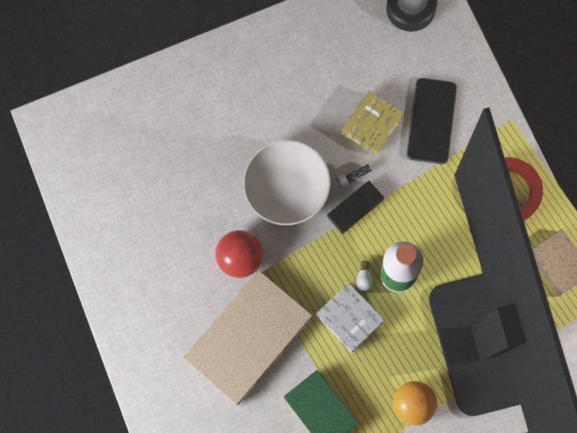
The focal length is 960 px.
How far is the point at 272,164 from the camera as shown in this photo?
163.8 cm

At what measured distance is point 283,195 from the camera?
163.0cm

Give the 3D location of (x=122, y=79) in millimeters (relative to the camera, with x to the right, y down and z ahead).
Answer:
(-292, -241, 1696)

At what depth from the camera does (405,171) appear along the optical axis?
1.632 meters

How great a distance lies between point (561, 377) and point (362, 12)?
2.673 feet

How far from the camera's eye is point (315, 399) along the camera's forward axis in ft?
5.015

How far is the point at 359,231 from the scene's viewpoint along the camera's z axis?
1613mm

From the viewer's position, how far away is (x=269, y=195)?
5.351 feet

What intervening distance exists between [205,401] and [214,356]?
8.0cm

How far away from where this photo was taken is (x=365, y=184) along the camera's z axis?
1.609 meters

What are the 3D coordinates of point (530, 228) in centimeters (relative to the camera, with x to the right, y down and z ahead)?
(40.7, 2.0, 159.8)

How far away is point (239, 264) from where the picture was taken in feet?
5.063

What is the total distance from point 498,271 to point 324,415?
0.376 metres

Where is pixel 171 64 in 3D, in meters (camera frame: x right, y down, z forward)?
(-0.207, -0.268, 1.697)

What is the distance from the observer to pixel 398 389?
1512 mm

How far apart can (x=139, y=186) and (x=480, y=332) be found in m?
0.625

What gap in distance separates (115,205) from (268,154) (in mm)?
276

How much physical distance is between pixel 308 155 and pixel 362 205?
126mm
